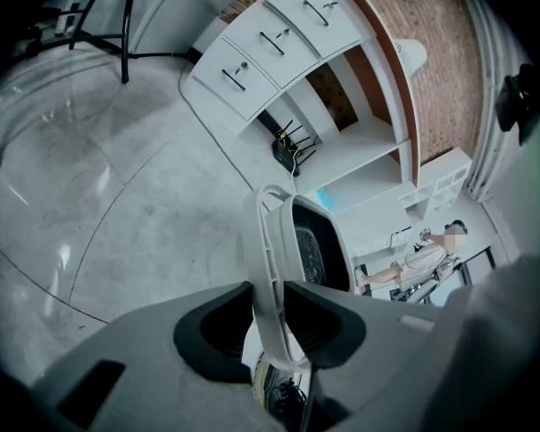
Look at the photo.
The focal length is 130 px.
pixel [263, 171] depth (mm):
623
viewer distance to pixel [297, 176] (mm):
947
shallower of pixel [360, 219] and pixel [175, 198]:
pixel [175, 198]
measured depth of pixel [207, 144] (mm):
399
